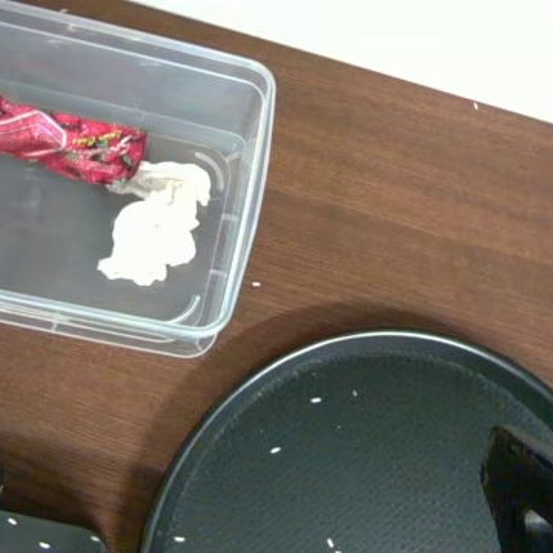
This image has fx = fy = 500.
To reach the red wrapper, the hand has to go left.
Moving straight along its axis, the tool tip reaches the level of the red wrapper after 314 mm.
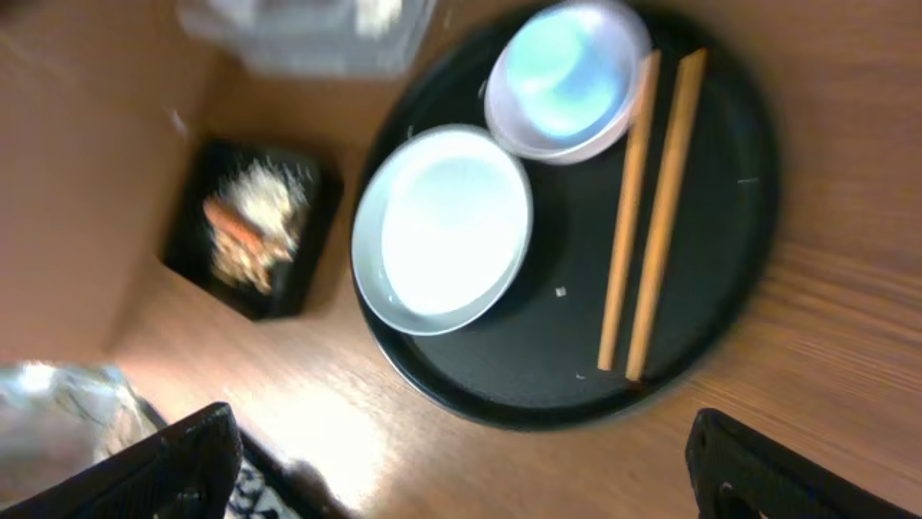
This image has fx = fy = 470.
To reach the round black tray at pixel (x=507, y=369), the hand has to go right.
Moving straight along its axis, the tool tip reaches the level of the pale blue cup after 304 mm.
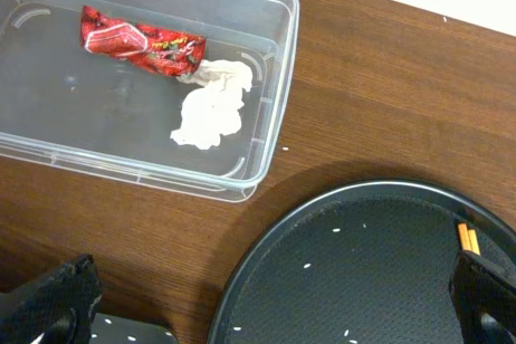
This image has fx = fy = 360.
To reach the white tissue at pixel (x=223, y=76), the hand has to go left.
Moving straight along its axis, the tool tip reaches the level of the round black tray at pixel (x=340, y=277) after 193 mm.
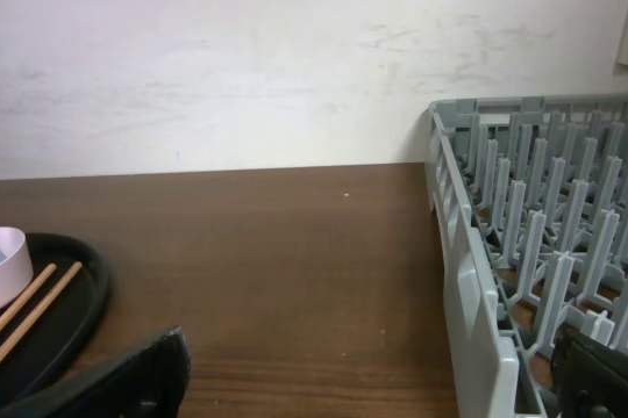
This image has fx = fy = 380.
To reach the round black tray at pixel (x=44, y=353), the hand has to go left.
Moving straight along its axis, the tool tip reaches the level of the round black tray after 156 mm.
